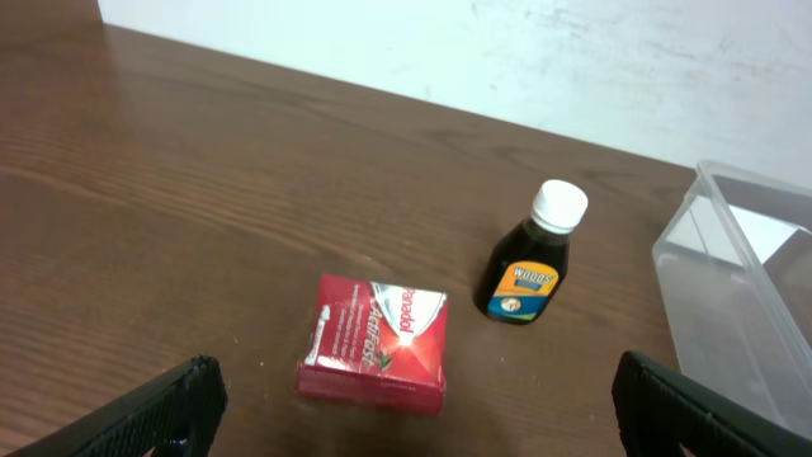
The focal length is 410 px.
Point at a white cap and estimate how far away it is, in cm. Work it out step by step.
Position in the image: (560, 203)
Endpoints: (547, 230), (570, 183)
Size in the image = √((570 − 547)² + (230 − 183)²) = 52 px
Actual size ≈ 3.3 cm
Distance from the camera = focal length × actual size / size in the image = 410 × 3.3 / 52 = 26.0 cm
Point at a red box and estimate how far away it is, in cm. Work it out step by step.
Position in the image: (373, 361)
Endpoints: (314, 334), (442, 355)
Size in the image = √((442 − 314)² + (355 − 334)²) = 130 px
Actual size ≈ 7.5 cm
Distance from the camera = focal length × actual size / size in the image = 410 × 7.5 / 130 = 23.7 cm
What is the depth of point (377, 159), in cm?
45.6
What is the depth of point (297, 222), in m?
0.35
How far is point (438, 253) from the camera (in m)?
0.36
